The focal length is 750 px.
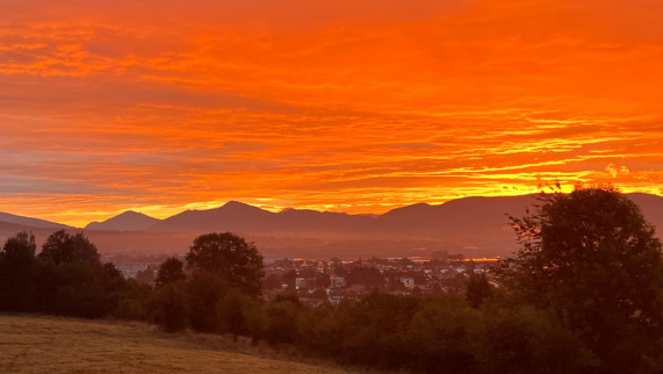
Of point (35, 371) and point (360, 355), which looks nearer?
point (35, 371)

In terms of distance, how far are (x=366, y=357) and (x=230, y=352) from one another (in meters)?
12.1

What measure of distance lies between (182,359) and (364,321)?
21.5 m

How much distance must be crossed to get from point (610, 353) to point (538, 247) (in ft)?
32.5

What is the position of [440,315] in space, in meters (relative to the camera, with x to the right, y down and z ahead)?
(8.33, 9.97, 59.98)

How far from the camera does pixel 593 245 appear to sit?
5868 cm

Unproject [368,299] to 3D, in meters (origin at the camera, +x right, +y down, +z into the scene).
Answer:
(3.34, 10.50, 71.48)

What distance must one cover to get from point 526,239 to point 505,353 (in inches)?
535

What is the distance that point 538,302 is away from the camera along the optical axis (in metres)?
58.4

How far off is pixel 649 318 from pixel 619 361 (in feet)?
14.2

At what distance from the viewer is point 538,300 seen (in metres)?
58.9

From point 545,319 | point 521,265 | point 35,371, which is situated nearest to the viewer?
point 35,371

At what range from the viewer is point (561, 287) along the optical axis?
5788 cm

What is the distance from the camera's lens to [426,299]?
68.3m

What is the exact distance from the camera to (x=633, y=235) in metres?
58.4

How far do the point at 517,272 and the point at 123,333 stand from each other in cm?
4049

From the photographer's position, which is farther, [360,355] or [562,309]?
[360,355]

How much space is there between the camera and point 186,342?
7589 cm

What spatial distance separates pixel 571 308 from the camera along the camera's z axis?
2224 inches

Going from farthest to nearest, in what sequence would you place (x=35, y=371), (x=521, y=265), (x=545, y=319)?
(x=521, y=265) > (x=545, y=319) > (x=35, y=371)

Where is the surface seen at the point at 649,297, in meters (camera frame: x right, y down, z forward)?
(22.37, 7.87, 56.57)

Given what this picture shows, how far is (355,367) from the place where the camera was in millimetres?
64780

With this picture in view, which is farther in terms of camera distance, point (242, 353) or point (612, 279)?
point (242, 353)
